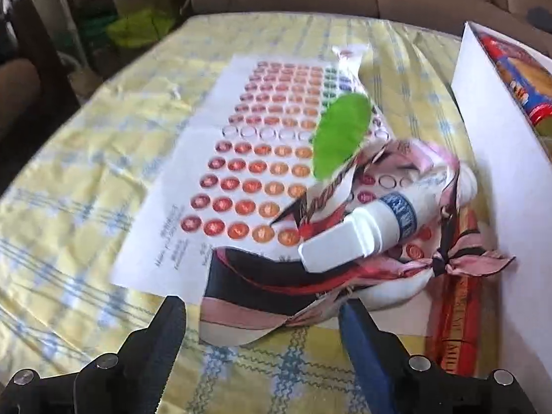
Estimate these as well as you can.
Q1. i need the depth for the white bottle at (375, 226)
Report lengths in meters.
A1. Approximately 0.125 m.

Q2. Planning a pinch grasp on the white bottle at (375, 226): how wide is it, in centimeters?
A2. Something like 2.2 cm.

